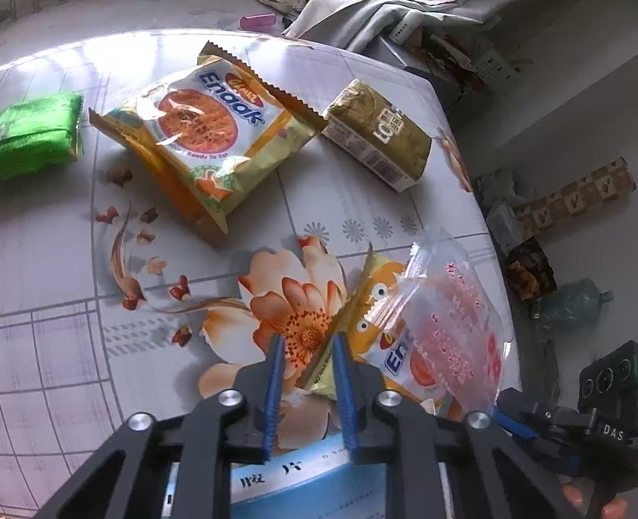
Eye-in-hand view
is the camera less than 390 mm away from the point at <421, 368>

Yep.

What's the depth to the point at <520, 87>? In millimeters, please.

Around 758 mm.

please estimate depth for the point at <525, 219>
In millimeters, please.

Around 1234 mm.

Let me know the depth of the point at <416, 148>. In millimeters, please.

Around 186 mm.

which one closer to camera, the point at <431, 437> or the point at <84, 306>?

The point at <431, 437>.

